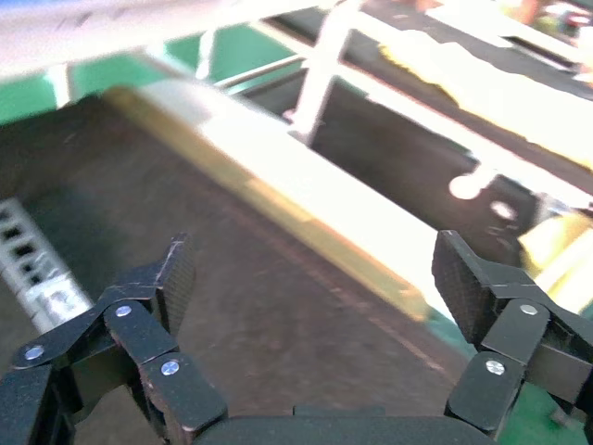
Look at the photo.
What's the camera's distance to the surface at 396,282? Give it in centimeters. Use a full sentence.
The camera sees the surface at 396,282 at a depth of 41.9 centimeters.
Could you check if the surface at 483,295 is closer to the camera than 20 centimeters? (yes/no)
Yes
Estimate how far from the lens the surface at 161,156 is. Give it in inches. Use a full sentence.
In this image, the depth of the surface at 161,156 is roughly 17.7 inches.
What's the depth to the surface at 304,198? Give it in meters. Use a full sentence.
Along the camera's viewing axis, the surface at 304,198 is 0.517 meters out.
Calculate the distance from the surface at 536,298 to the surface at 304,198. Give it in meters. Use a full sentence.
The 3D distance between the surface at 536,298 and the surface at 304,198 comes to 0.409 meters.
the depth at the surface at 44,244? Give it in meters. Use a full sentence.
Relative to the camera, the surface at 44,244 sits at a depth of 0.329 meters.
